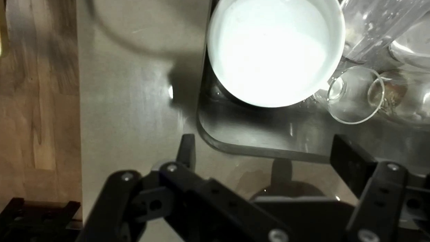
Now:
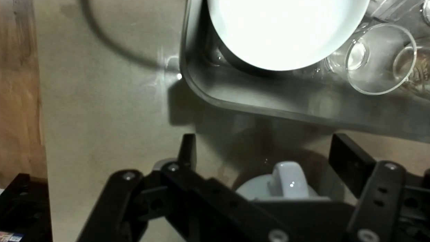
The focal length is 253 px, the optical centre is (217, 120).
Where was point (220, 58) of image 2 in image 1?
[218, 94]
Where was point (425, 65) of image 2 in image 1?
[393, 97]
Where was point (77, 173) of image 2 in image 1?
hidden
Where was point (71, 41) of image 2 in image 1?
[107, 106]
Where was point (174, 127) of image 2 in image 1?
hidden
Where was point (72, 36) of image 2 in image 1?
[107, 103]
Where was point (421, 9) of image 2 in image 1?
[387, 47]
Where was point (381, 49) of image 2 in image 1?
[356, 82]
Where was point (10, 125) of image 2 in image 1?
[4, 149]
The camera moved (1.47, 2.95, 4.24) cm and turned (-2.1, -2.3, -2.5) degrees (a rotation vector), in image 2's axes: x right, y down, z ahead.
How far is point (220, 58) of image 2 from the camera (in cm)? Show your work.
Same point in image 1: (218, 94)
Lens distortion: small
Corrected for the turn = (218, 94) rotated by (2.1, 2.3, 2.5) degrees = (230, 85)
Parallax in y = 85 - 58 = 27 px
Pixels from centre = 85 - 120 = -35 px
Depth = (focal length * move down - pixels from centre * move ahead) / parallax = (253 * 2.95 - (-35) * 4.24) / 27 = (746.35 - (-148.4)) / 27 = 894.75 / 27 = 33.1 cm
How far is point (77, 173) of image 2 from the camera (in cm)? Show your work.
Same point in image 1: hidden, so can't triangulate
Depth ~ 20.3 cm
